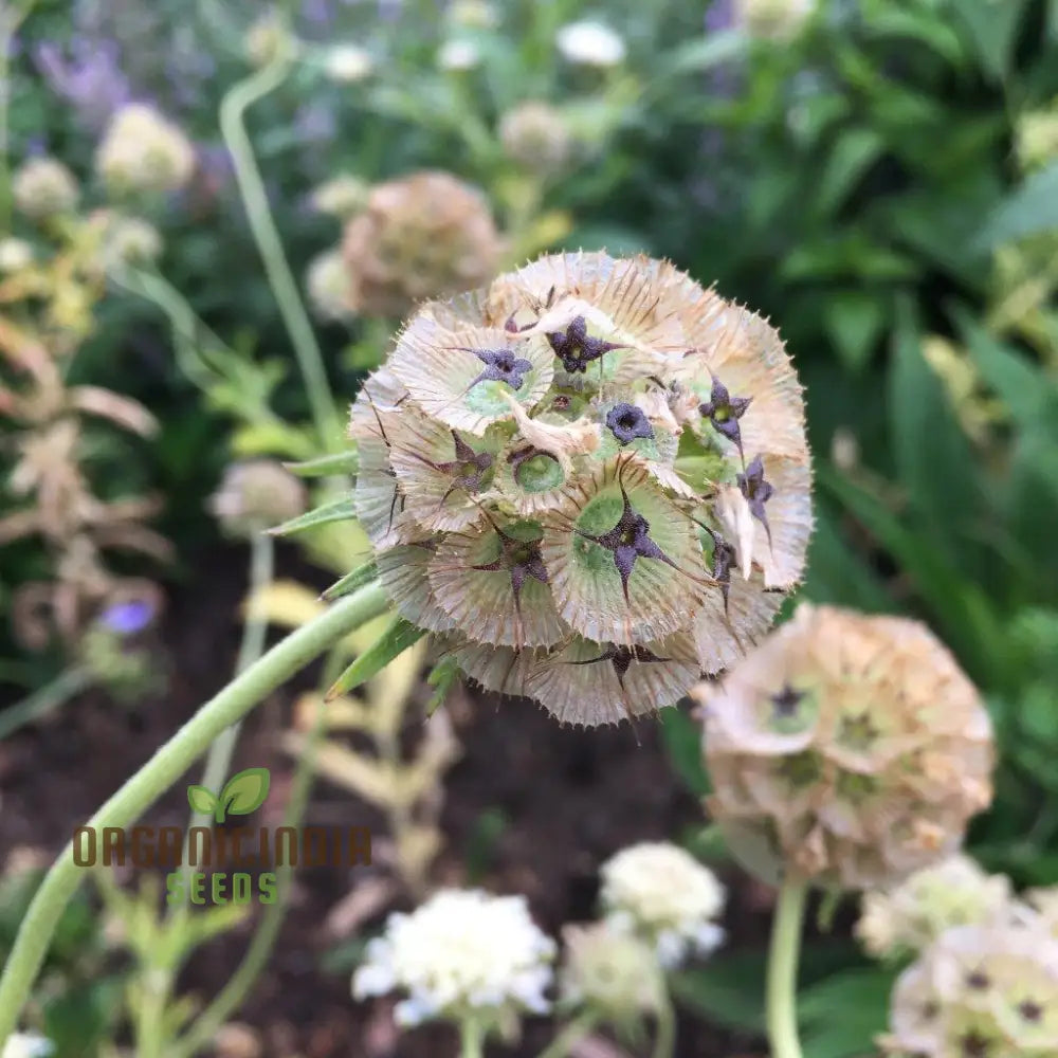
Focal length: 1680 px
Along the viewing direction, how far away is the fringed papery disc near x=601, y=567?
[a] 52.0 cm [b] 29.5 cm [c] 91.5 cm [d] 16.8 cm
d
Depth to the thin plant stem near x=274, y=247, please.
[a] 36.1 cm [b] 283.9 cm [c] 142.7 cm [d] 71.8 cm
a
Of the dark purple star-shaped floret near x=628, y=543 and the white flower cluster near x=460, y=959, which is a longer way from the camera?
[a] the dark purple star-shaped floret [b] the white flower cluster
b
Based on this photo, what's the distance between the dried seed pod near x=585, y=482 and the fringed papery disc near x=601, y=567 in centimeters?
0.9 cm.
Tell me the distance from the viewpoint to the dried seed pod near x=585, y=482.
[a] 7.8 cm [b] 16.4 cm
b
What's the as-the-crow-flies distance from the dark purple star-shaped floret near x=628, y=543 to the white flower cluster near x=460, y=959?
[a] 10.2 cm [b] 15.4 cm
a
